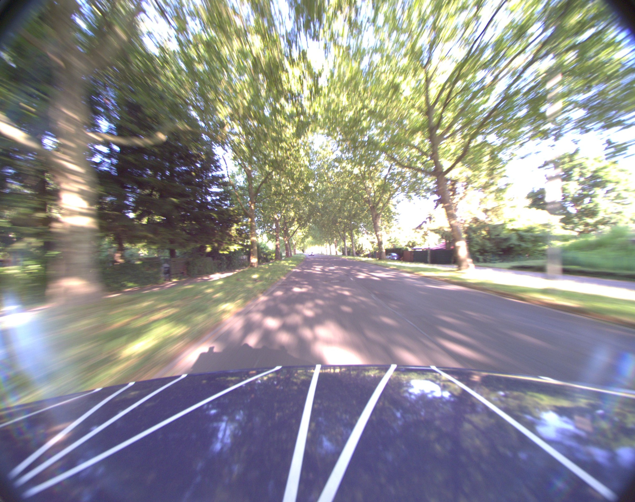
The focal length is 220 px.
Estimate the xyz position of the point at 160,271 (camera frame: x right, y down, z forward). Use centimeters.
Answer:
(-1118, 126, 1570)

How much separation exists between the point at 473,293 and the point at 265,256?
46.1 metres

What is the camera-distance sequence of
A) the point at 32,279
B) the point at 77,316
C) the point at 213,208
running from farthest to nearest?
the point at 213,208 → the point at 32,279 → the point at 77,316

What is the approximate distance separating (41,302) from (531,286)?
63.2 feet

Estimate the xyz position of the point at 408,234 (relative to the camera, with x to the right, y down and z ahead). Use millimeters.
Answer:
(17107, -3598, 42610)

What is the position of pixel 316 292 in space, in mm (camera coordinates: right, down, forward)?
(-89, 1566, 9024)

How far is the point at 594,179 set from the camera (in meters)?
28.0

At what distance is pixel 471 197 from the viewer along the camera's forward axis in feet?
69.6

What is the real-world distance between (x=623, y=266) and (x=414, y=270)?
10408 millimetres

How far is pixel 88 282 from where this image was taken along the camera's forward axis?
550 cm

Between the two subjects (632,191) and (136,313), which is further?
(632,191)

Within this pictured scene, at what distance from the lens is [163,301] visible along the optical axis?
6.67 metres

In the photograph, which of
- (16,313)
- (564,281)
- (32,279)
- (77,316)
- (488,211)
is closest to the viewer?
(77,316)

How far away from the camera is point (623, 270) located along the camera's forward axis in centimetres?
1175

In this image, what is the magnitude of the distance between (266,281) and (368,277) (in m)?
5.95

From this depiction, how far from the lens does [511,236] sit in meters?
19.6

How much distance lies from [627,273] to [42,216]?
27963 millimetres

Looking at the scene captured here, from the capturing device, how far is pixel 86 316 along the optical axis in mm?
5098

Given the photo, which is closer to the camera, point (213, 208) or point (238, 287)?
point (238, 287)

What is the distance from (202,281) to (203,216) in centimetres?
525

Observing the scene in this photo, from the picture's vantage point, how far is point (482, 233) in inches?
830

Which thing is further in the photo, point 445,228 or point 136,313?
point 445,228

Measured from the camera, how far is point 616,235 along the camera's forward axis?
15486mm
